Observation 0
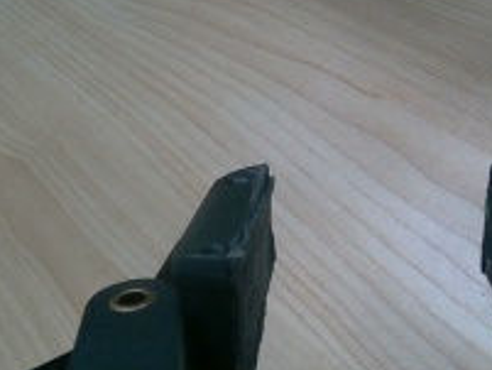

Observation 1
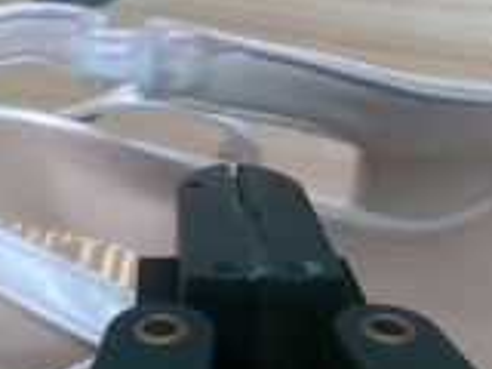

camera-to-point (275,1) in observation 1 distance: 19.3 centimetres.
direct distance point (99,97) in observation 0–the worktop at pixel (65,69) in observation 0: 3.7 centimetres.
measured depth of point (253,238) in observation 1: 9.3 centimetres.
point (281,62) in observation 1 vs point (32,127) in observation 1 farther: Point (32,127) in observation 1.
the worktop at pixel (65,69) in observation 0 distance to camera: 29.8 centimetres.
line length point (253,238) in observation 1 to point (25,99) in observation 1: 12.3 centimetres.
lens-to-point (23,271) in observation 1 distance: 11.7 centimetres.
